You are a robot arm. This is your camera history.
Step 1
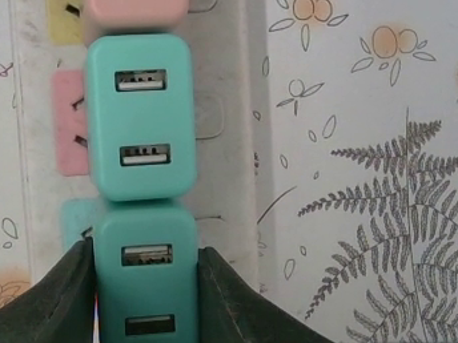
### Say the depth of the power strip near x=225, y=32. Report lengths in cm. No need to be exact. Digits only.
18

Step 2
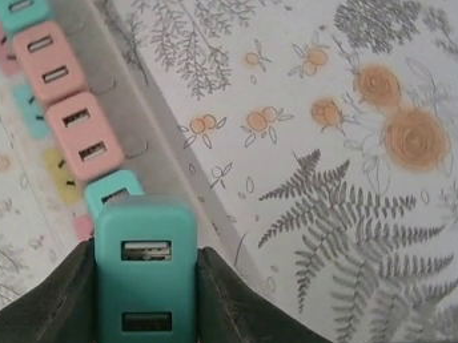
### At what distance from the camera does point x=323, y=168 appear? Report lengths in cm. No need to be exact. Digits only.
33

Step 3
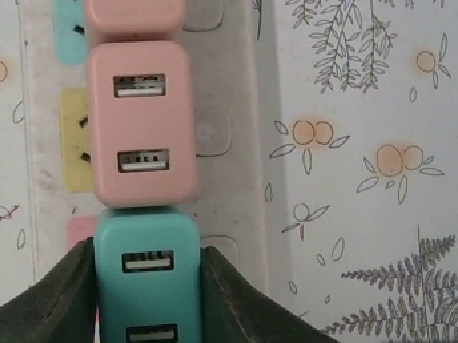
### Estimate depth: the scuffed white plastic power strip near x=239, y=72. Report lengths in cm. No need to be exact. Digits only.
18

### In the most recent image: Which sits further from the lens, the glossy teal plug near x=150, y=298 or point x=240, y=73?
point x=240, y=73

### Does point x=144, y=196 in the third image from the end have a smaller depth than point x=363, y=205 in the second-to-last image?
Yes.

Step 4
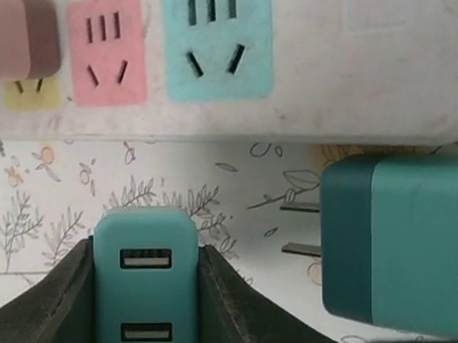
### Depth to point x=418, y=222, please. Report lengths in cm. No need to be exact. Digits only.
12

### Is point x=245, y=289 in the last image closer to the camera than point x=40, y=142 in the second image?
Yes.

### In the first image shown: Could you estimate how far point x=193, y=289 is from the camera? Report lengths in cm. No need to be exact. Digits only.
13

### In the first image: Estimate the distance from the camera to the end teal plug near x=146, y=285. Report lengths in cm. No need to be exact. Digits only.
13

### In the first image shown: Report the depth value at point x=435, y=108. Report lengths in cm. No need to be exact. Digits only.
23

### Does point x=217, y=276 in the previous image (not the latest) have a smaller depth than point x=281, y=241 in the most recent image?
Yes.

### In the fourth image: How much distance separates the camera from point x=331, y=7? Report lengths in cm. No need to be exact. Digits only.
12

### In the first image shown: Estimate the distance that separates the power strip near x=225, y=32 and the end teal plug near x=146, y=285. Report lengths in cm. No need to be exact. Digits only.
9

